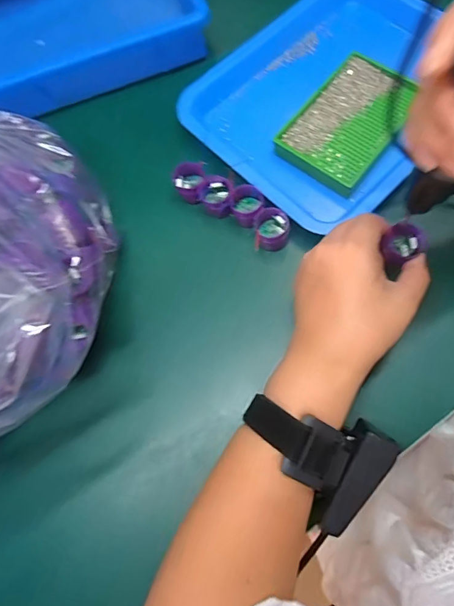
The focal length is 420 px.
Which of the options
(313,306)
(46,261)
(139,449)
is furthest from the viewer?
(139,449)

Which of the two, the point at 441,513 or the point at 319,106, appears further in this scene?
the point at 319,106

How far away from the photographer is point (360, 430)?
0.984 feet

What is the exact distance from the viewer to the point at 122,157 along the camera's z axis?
43.0 cm

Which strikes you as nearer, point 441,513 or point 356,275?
point 356,275

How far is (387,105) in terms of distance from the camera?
37.4 centimetres

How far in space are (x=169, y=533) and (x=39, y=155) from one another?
12.34 inches

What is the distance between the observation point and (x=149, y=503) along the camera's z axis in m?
0.347

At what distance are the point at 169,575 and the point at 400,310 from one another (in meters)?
0.209

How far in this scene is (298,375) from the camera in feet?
0.892

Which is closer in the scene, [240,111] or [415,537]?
[415,537]

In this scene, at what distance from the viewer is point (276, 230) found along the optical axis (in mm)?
369

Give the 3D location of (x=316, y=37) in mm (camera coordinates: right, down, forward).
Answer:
(101, -300, 425)

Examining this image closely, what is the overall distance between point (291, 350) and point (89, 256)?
0.172 metres

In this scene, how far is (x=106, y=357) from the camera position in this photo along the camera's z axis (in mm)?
386

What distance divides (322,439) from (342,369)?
0.042m

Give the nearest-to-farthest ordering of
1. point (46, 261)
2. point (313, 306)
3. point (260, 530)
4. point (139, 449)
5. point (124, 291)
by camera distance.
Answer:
point (260, 530), point (313, 306), point (46, 261), point (139, 449), point (124, 291)

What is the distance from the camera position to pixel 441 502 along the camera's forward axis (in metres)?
0.296

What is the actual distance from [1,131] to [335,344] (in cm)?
32.5

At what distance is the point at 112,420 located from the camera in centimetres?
37.1

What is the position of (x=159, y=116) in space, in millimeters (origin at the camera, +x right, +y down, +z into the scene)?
(-71, -207, 449)

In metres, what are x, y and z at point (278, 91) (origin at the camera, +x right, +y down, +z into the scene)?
(0.057, -0.234, 0.429)

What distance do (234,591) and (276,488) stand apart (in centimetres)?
5.1
